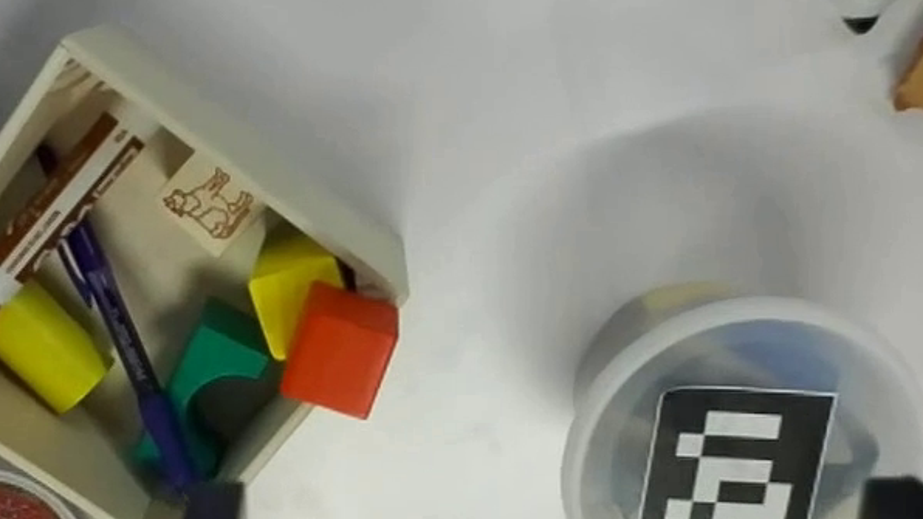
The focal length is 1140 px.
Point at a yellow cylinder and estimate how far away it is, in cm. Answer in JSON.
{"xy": [47, 347], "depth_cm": 41.4}
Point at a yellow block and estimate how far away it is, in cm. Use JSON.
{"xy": [290, 278], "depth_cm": 37.0}
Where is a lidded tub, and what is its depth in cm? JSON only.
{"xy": [742, 467], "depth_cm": 37.3}
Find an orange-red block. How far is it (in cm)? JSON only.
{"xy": [339, 352], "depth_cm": 34.7}
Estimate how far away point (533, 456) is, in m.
0.46
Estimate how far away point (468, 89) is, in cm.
40.3
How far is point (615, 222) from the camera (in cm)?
42.2
